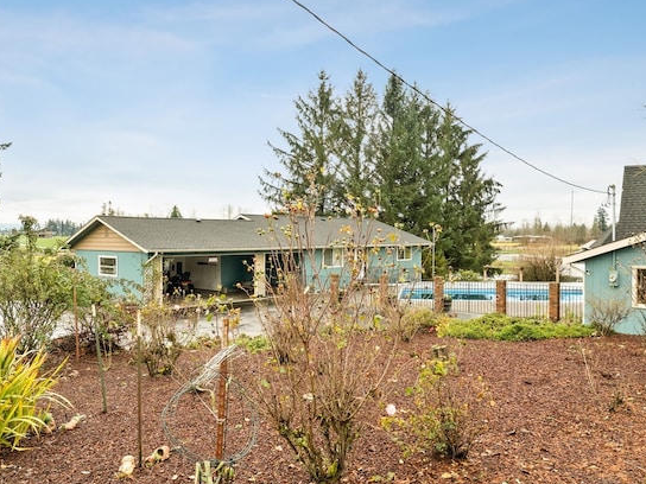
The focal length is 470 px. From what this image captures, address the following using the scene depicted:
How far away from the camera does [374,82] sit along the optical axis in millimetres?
31333

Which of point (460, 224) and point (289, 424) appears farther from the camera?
point (460, 224)

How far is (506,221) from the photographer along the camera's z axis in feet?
96.9

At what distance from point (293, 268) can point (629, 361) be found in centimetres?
641

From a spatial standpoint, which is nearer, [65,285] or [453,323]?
[65,285]

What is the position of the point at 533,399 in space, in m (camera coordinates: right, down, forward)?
(2.40, 1.78, 5.28)

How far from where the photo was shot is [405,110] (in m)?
30.4

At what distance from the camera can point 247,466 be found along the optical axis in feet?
12.2

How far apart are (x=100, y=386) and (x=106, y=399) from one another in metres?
0.86

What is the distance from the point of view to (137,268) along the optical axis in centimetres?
1709

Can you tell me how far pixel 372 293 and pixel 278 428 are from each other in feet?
4.09

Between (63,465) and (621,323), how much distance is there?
10.4m

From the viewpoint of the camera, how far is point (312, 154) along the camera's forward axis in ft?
99.1

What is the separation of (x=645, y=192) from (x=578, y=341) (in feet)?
20.7

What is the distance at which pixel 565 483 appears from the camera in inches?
127

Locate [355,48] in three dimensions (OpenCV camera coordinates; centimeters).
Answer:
(48, -281, 679)

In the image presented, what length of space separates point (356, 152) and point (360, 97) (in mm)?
3849

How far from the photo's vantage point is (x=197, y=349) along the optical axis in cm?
784

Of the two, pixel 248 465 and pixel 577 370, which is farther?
pixel 577 370

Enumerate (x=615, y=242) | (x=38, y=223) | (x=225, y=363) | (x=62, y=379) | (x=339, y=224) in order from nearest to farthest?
(x=225, y=363), (x=62, y=379), (x=38, y=223), (x=615, y=242), (x=339, y=224)

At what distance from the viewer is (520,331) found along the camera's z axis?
30.4 ft

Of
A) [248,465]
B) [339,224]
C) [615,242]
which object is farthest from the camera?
[339,224]

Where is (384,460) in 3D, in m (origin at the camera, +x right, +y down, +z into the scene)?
(0.48, 1.72, 3.70)
